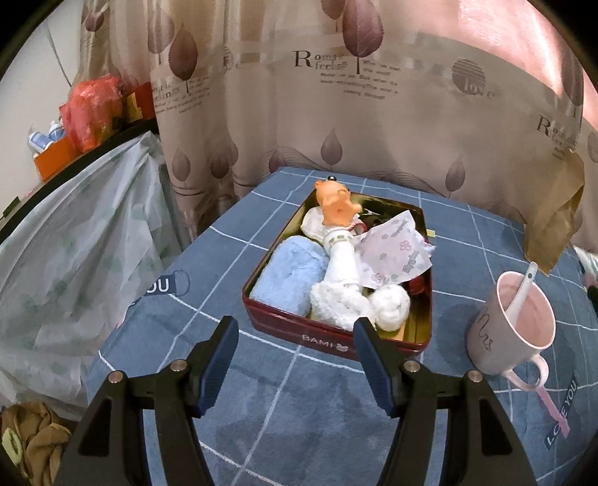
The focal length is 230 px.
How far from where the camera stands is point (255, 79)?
1.256 ft

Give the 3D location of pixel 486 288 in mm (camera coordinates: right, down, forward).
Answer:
(270, 44, 238)

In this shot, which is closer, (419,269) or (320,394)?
(320,394)

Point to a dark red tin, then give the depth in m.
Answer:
[329, 337], 0.182 m

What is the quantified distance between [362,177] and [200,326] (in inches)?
17.08

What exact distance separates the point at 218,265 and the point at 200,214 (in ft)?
1.36

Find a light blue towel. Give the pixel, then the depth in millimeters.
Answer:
[288,277], 237 millimeters

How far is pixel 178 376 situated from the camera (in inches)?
2.57

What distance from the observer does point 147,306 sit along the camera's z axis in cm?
23.9

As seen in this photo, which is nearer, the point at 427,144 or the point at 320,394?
the point at 320,394

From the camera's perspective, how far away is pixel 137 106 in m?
0.47

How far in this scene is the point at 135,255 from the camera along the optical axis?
0.54 meters

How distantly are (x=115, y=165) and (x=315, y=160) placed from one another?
1.791 ft

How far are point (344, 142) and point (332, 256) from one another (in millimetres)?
327

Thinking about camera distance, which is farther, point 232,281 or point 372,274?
point 232,281

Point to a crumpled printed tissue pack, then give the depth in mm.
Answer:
(396,251), 227 mm

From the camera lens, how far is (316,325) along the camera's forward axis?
178 millimetres

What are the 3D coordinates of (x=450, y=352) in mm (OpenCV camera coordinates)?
(165, 101, 187)

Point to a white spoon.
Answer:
(522,292)

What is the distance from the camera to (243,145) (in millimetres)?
487

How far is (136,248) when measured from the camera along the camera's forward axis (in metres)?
0.54
